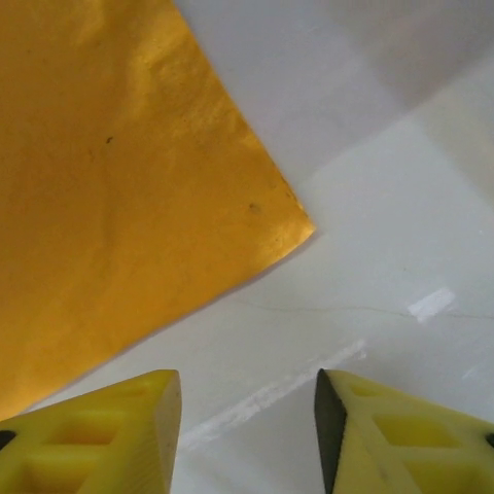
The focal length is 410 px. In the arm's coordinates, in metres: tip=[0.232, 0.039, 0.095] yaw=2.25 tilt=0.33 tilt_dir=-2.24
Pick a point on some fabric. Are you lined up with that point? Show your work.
Fabric: at (99, 190)
Spot straight below the gripper: (264, 298)
Gap right in the image: about -0.069 m
Gap up in the image: about 0.045 m
Image right, in the arm's axes = (cos(yaw), sin(yaw)) = (cos(2.25), sin(2.25)) = (-0.628, 0.778)
Image up, in the arm's axes = (-sin(yaw), cos(yaw)) = (-0.778, -0.628)
Move = gap right * image right + gap up * image up = -0.069 * (-0.628, 0.778) + 0.045 * (-0.778, -0.628) = (0.008, -0.082) m
Goal = tip + move = (0.232, 0.039) + (0.008, -0.082) = (0.240, -0.043) m
Length of the move = sqrt(0.008^2 + (-0.082)^2) = 0.082 m
Lined up (within 0.02 m)? 0.082 >= 0.02, so no
